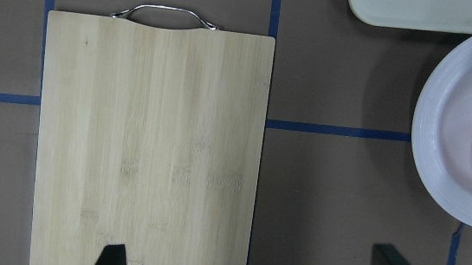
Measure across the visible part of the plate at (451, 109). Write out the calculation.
Actual span ~ 16.9 cm
Edge pixels: (450, 53), (450, 214)
Span in the image = 214 - 53 = 161 px
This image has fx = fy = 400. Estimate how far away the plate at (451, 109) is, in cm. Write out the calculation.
Depth = focal length * actual span / span in the image = 400 * 16.9 / 161 = 42.0 cm
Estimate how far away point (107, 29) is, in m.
0.42
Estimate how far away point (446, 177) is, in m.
0.43
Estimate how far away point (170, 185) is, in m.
0.44
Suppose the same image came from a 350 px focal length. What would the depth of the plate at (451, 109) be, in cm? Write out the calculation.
Depth = focal length * actual span / span in the image = 350 * 16.9 / 161 = 36.7 cm
